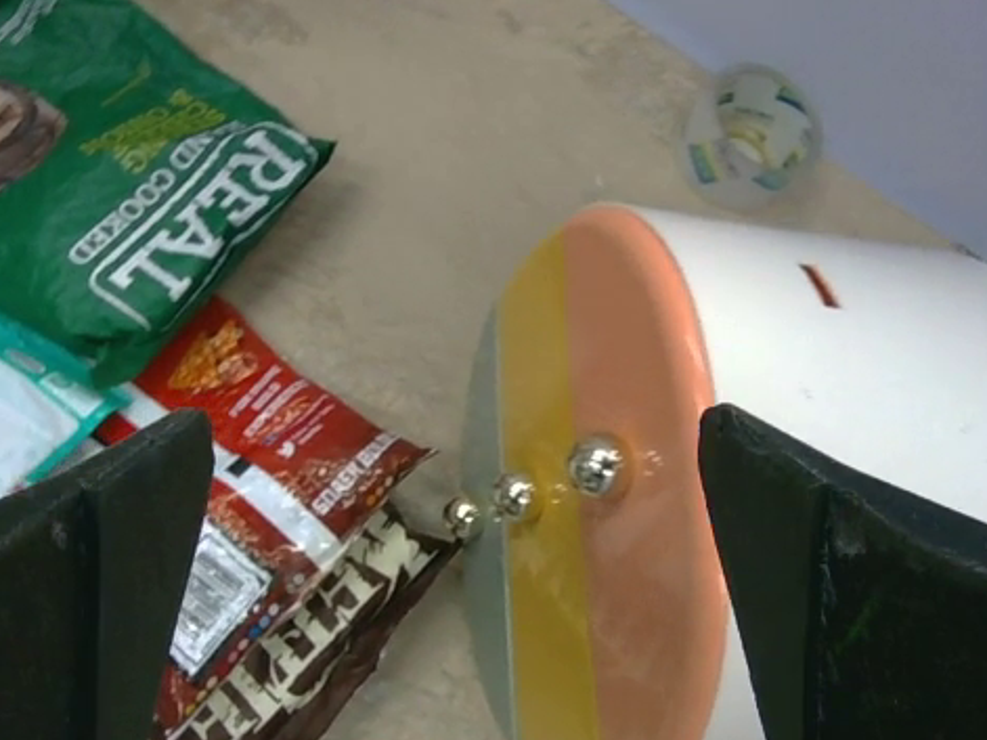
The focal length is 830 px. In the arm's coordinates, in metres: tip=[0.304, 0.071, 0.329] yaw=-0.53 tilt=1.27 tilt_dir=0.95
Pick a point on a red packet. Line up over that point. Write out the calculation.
Red packet: at (304, 468)
Spot straight below the gripper: (315, 558)
Error right in the picture ≈ -0.007 m
Error up in the picture ≈ 0.042 m
Picture right, in the arm's axes = (cos(yaw), sin(yaw)) = (cos(-0.53), sin(-0.53)) = (0.863, -0.506)
Picture up, in the arm's axes = (-sin(yaw), cos(yaw)) = (0.506, 0.863)
Move = error right × picture right + error up × picture up = -0.007 × (0.863, -0.506) + 0.042 × (0.506, 0.863) = (0.015, 0.040) m
New position = tip + move = (0.304, 0.071) + (0.015, 0.040) = (0.319, 0.111) m
Length of the move = √(0.015² + 0.040²) = 0.043 m
Lined up before moving (within 0.02 m)? 0.043 ≥ 0.02, so no
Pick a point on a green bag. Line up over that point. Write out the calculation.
Green bag: at (42, 149)
Spot straight below the gripper: (315, 558)
Error right in the picture ≈ -0.158 m
Error up in the picture ≈ 0.214 m
Picture right, in the arm's axes = (cos(yaw), sin(yaw)) = (cos(-0.53), sin(-0.53)) = (0.863, -0.506)
Picture up, in the arm's axes = (-sin(yaw), cos(yaw)) = (0.506, 0.863)
Move = error right × picture right + error up × picture up = -0.158 × (0.863, -0.506) + 0.214 × (0.506, 0.863) = (-0.028, 0.265) m
New position = tip + move = (0.304, 0.071) + (-0.028, 0.265) = (0.276, 0.336) m
Length of the move = √((-0.028)² + 0.265²) = 0.266 m
Lined up before moving (within 0.02 m)? 0.266 ≥ 0.02, so no
